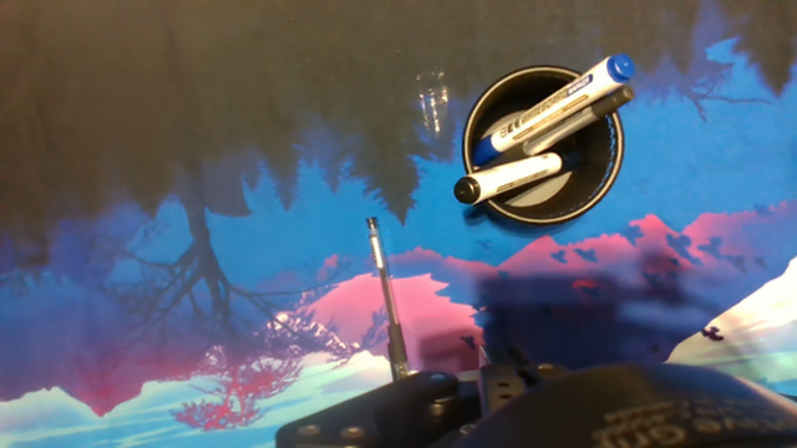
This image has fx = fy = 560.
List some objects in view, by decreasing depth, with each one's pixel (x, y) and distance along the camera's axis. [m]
1. clear pen: [399, 360], 0.436 m
2. black pen cup: [561, 198], 0.390 m
3. gray pen: [607, 106], 0.306 m
4. white whiteboard marker: [477, 187], 0.296 m
5. white whiteboard marker: [609, 75], 0.284 m

